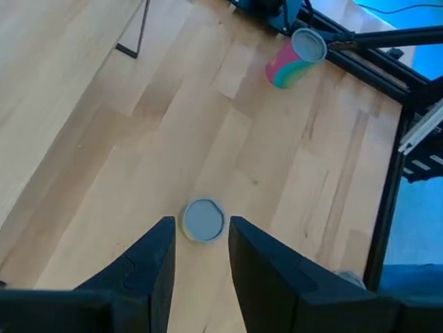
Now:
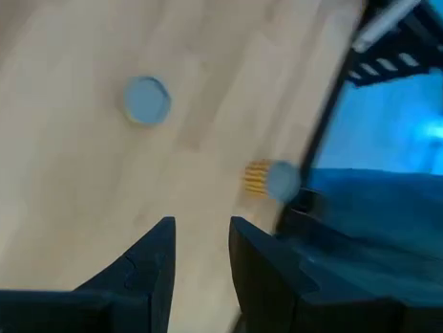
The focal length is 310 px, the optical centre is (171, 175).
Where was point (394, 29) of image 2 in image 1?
[436, 128]
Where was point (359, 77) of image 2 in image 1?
[411, 172]
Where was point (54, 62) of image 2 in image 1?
[123, 192]
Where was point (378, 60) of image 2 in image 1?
[429, 157]
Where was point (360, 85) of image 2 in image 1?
[414, 179]
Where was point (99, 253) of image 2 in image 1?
out of view
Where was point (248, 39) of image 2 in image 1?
[292, 155]
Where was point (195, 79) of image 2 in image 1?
[246, 196]
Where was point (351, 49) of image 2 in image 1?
[398, 152]
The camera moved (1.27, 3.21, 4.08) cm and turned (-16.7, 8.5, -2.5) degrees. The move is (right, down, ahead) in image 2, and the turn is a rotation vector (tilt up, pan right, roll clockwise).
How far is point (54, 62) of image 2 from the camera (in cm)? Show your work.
In image 1: (123, 192)
Lens distortion: small
With the camera's turn undone = (123, 192) rotated by (16.7, -8.5, 2.5) degrees = (73, 96)
Disparity in y = 96 − 62 = 34 px
Pixels from centre = 96 − 175 = -79 px
Depth = (focal length × move down − pixels from centre × move ahead) ÷ disparity = (310 × 3.21 − (-79) × 4.08) ÷ 34 = (995.1 − (-322.32)) ÷ 34 = 1317.42 ÷ 34 = 38.7 cm
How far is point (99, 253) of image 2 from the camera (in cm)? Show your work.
In image 1: out of view, so can't triangulate
Depth by eye ≈ 43.1 cm
